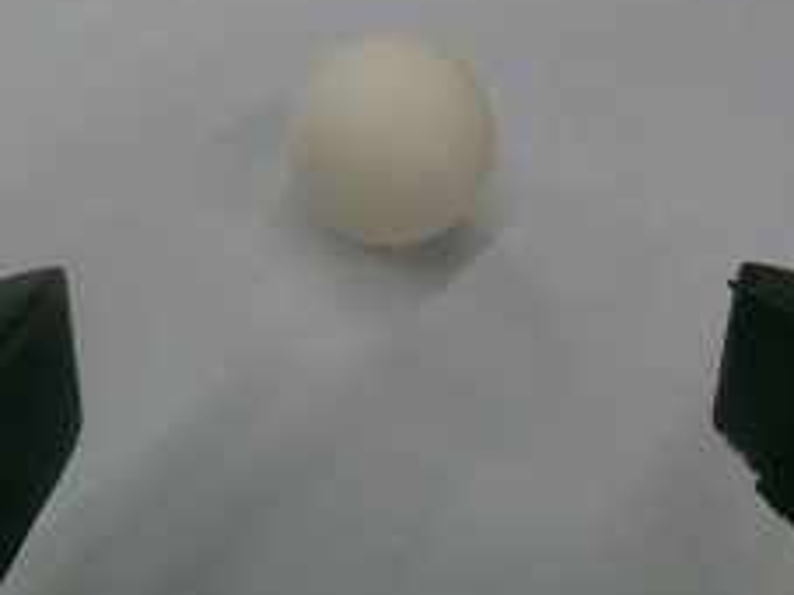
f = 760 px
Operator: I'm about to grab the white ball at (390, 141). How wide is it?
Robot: 37 millimetres
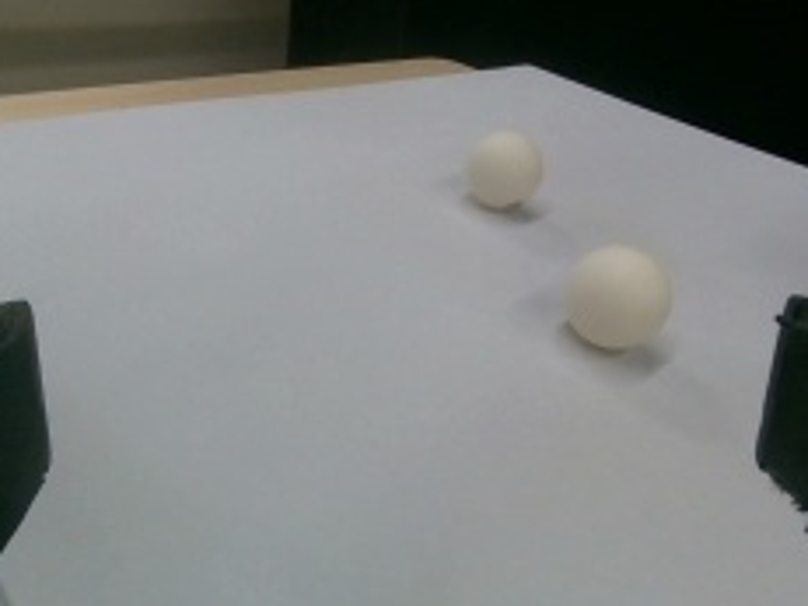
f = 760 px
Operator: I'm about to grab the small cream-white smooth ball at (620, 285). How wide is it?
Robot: 36 millimetres
